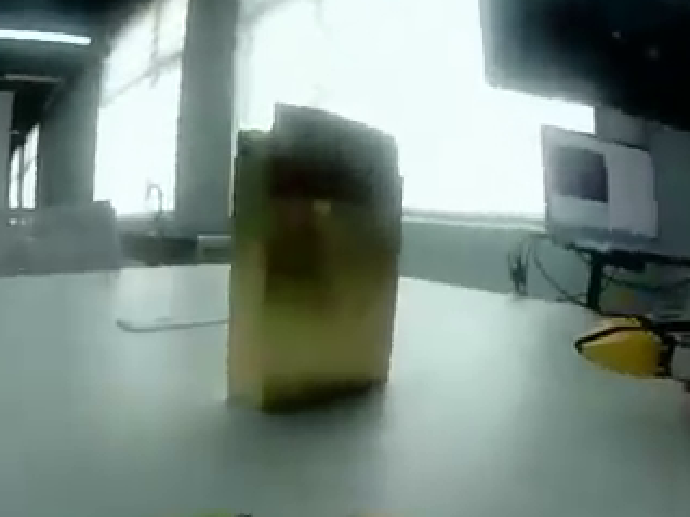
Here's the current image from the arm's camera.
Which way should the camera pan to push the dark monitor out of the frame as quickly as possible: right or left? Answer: left
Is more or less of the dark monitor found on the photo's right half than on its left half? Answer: more
